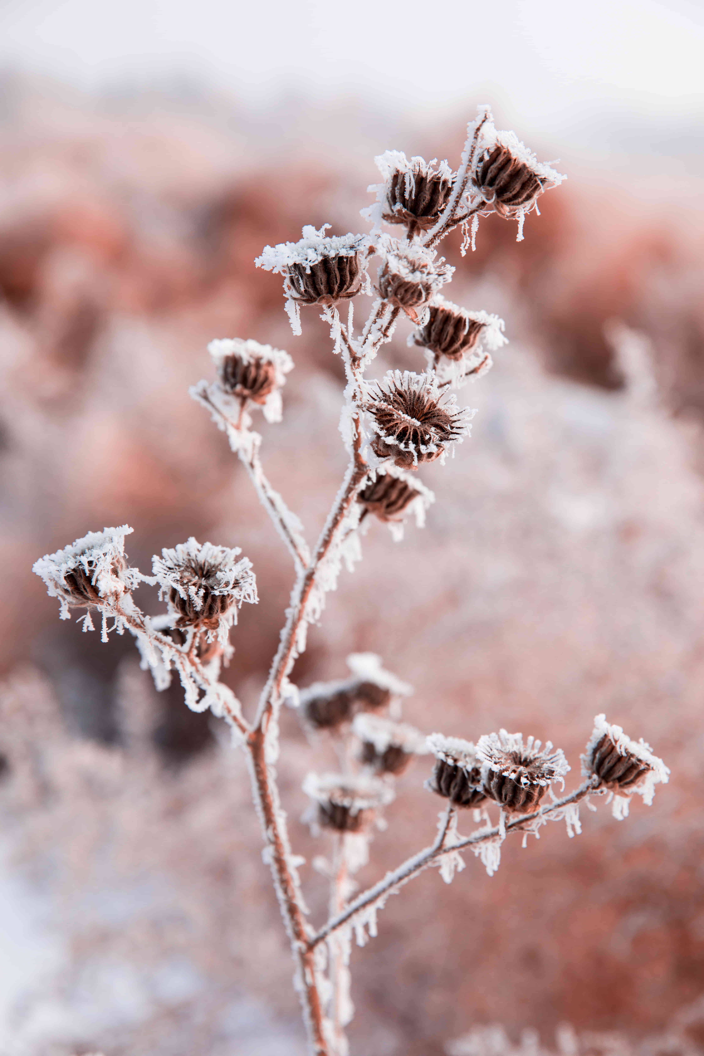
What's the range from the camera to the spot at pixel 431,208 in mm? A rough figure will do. 149 millimetres
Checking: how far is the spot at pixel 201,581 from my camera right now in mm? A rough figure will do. 144 millimetres
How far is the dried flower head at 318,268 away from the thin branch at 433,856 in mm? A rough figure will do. 104 millimetres
